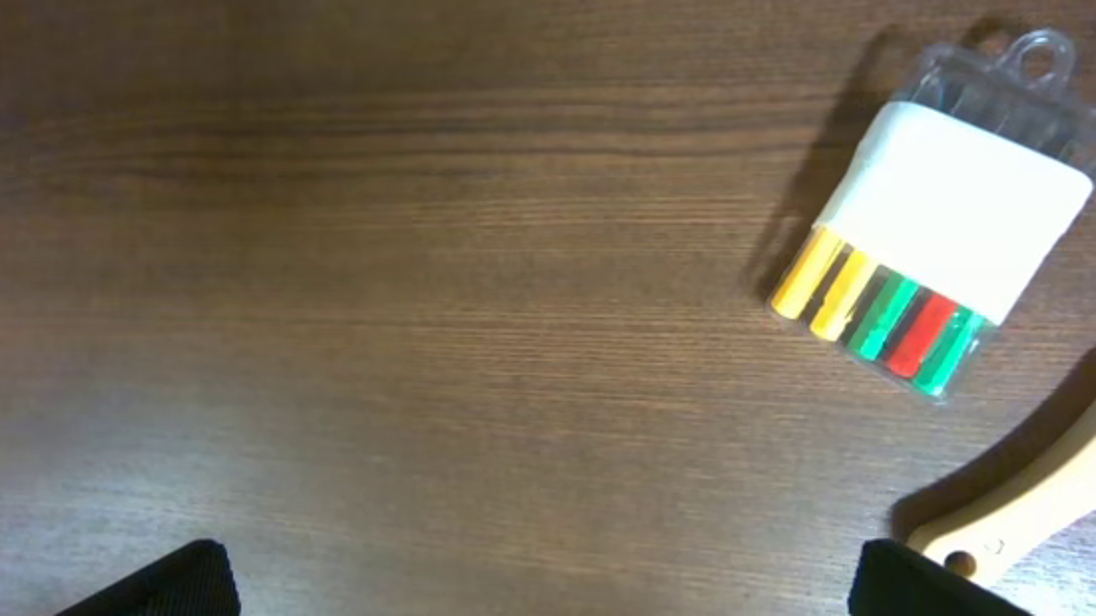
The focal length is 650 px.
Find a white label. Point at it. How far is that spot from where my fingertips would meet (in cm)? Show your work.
Where the fingertips would meet: pixel (532, 574), depth ≈ 9.5 cm
White label: pixel (953, 202), depth ≈ 22.3 cm
Ahead = object depth − fingertip depth = 22.3 − 9.5 = 12.8 cm
Right of the fingertips ≈ 14.6 cm
Down from the fingertips ≈ -8.2 cm
Straight-line distance = √(ahead² + right² + down²) = √(12.8² + 14.6² + (-8.2)²) = 21.1 cm
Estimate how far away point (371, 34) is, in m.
0.297
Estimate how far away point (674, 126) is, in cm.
26.8
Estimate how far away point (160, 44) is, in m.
0.324
